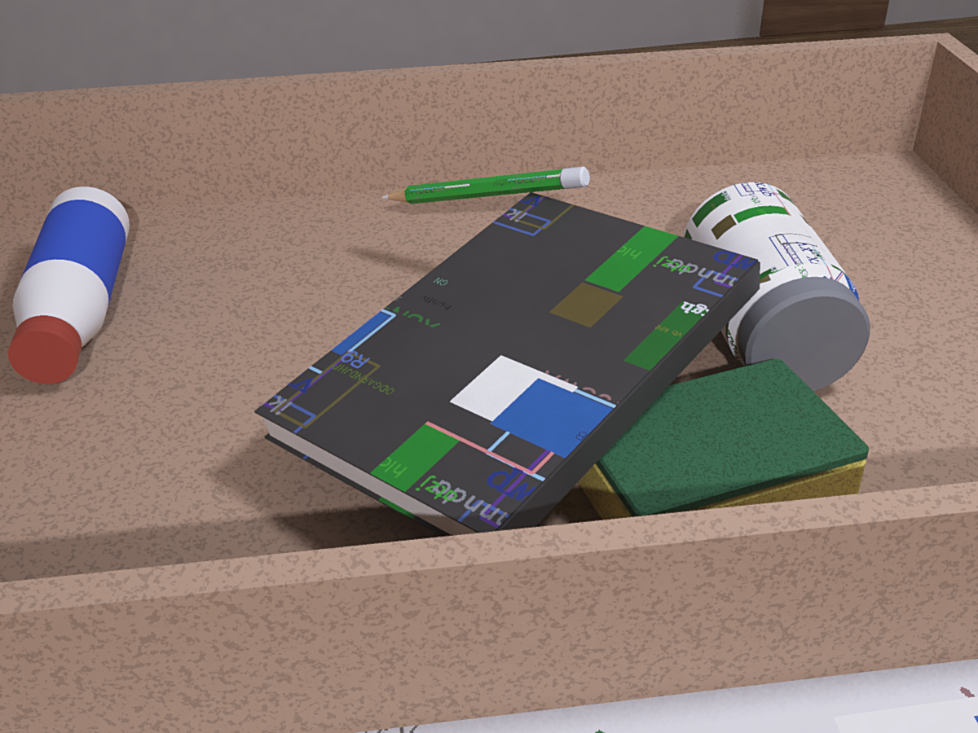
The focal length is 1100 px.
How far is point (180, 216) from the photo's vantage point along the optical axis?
2.155ft

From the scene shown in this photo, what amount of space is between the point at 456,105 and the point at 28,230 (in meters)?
0.263

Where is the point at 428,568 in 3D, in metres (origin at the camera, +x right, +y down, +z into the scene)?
(-0.018, 0.060, 0.328)

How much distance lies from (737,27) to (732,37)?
0.096 feet

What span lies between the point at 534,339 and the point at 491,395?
37mm

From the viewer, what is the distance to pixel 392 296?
58.2 cm

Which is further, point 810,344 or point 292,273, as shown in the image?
point 292,273

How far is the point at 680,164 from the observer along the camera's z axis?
2.281 feet

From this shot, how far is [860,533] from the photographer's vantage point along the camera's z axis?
34.3 centimetres

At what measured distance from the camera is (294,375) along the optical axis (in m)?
0.527

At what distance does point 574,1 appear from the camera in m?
2.865

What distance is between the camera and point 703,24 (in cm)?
297.5

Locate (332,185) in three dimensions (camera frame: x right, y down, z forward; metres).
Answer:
(-0.096, -0.111, 0.674)

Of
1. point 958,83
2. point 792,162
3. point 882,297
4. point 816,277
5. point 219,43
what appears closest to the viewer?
point 816,277

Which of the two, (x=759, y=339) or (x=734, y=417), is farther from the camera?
(x=759, y=339)

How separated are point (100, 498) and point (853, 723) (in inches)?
12.05

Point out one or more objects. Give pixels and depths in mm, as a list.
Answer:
- jar [794, 286]: 476 mm
- bottle [67, 283]: 524 mm

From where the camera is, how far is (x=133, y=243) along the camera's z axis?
63.2 centimetres
